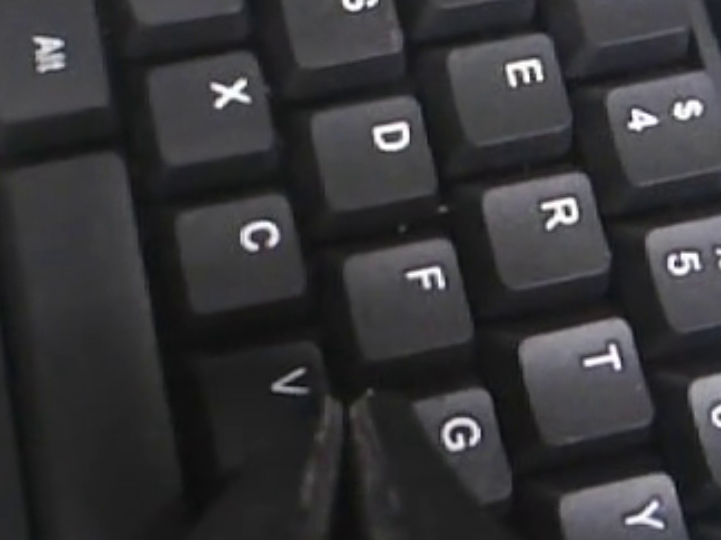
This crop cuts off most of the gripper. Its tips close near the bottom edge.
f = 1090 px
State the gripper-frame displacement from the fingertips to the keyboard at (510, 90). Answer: 22 millimeters to the right, 40 millimeters up and 38 millimeters forward to reach the keyboard at (510, 90).
